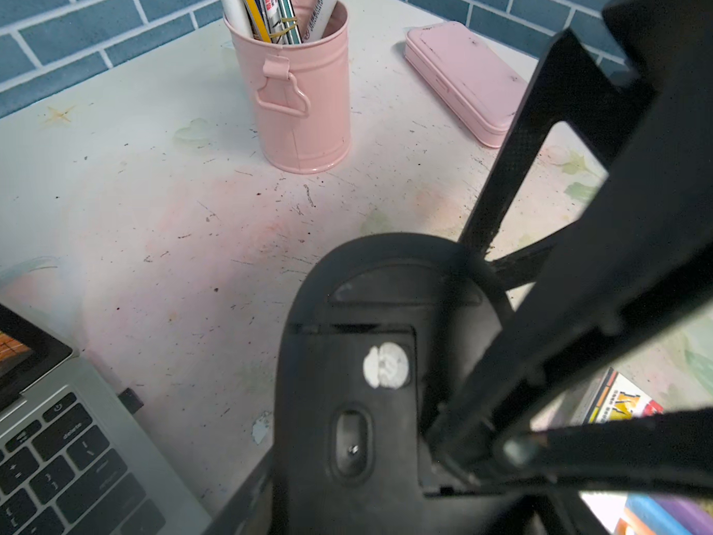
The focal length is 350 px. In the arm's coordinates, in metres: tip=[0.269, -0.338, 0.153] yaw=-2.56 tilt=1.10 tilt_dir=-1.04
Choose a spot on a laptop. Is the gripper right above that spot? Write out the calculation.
Laptop: at (39, 458)
Where the gripper would land: (379, 483)
Gap right in the image ≈ -0.194 m
Gap up in the image ≈ 0.010 m
Image right, in the arm's axes = (cos(yaw), sin(yaw)) = (cos(-2.56), sin(-2.56)) = (-0.836, -0.549)
Image up, in the arm's axes = (-sin(yaw), cos(yaw)) = (0.549, -0.836)
Move = gap right × image right + gap up × image up = -0.194 × (-0.836, -0.549) + 0.010 × (0.549, -0.836) = (0.168, 0.098) m
Goal = tip + move = (0.269, -0.338) + (0.168, 0.098) = (0.437, -0.240) m
Length of the move = √(0.168² + 0.098²) = 0.194 m
Lined up (within 0.02 m)? 0.194 ≥ 0.02, so no
